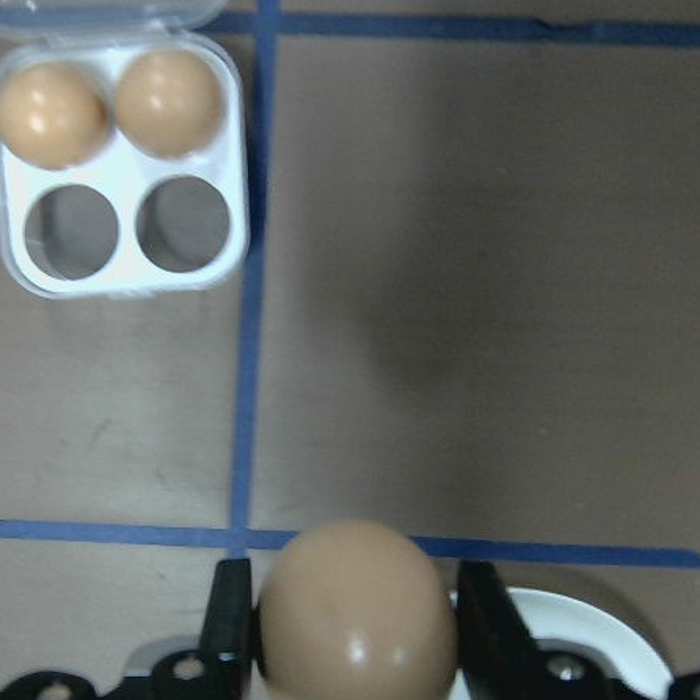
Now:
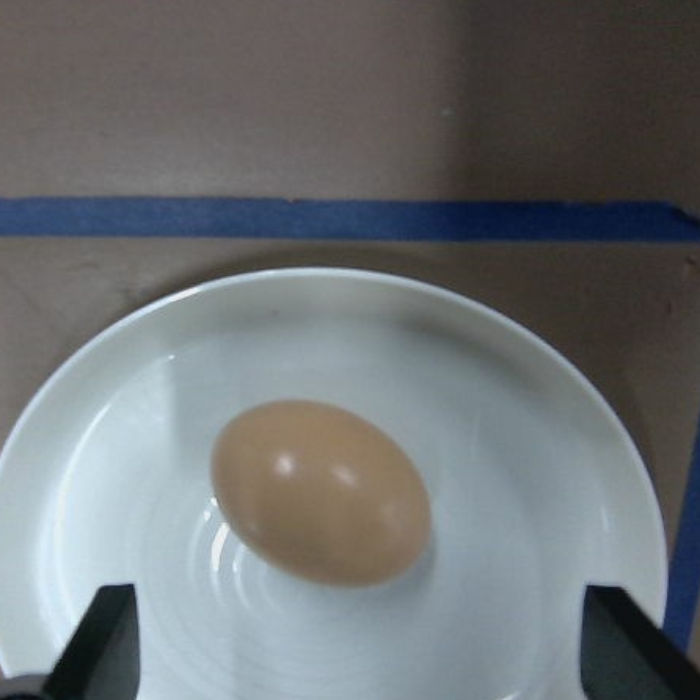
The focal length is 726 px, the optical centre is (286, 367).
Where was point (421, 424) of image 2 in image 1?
hidden
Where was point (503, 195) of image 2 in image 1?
[604, 543]
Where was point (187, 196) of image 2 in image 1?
[440, 536]
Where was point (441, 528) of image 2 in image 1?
out of view
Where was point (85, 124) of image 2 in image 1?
[391, 500]
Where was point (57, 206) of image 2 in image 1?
hidden
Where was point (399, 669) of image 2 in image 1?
out of view
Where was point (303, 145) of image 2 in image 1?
[503, 515]
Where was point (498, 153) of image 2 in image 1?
[603, 523]
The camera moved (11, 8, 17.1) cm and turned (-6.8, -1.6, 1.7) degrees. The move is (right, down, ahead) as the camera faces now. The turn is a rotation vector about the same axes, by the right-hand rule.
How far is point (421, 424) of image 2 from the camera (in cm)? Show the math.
Match in image 1: hidden, so can't triangulate
Estimated depth: about 19.3 cm
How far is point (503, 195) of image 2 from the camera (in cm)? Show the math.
Match in image 1: (604, 543)
Lens distortion: small
With the camera's turn undone = (604, 543) rotated by (6.8, 1.6, -1.7) degrees = (625, 446)
Parallax in y = 446 - 195 = 251 px
Pixels from centre = 446 - 367 = 79 px
Depth = (focal length * move down - pixels from centre * move ahead) / parallax = (726 * 8 - 79 * 17.1) / 251 = (5808 - 1350.9) / 251 = 4457.1 / 251 = 17.8 cm
